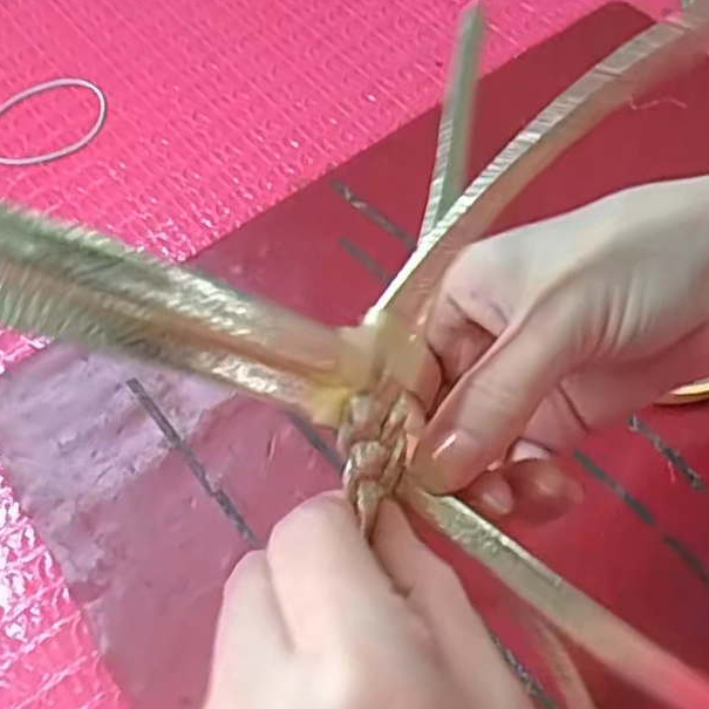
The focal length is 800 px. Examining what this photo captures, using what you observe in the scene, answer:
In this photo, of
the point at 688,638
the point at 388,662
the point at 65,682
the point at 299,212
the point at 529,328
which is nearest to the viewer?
the point at 388,662

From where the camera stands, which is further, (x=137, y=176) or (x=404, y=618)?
(x=137, y=176)

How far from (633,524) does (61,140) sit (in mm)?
361

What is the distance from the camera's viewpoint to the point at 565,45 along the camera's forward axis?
0.438 meters

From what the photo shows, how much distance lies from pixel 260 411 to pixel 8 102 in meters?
0.274

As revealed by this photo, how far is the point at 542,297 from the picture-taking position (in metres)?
0.187

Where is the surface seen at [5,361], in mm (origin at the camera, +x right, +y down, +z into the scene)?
(-165, 3, 378)

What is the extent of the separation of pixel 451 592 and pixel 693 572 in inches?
6.52

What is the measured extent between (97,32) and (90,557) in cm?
34.3

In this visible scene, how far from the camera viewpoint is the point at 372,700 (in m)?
0.113

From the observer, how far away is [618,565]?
0.943 ft

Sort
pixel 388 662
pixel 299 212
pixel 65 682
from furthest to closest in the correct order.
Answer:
pixel 299 212 > pixel 65 682 > pixel 388 662

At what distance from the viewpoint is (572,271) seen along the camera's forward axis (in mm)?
188

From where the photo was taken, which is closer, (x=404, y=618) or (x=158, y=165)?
(x=404, y=618)

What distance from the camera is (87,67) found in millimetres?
480

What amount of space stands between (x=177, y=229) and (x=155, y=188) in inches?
1.26

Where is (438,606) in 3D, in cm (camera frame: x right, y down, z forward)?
(1.7, 5.0, 15.8)

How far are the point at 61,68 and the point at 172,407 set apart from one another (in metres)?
0.260

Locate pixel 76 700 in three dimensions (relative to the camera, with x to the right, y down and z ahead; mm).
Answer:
(-105, 131, 300)

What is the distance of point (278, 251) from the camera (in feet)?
1.229

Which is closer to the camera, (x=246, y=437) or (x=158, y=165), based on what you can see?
(x=246, y=437)

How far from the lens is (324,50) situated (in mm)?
476

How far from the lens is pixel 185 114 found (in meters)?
0.456
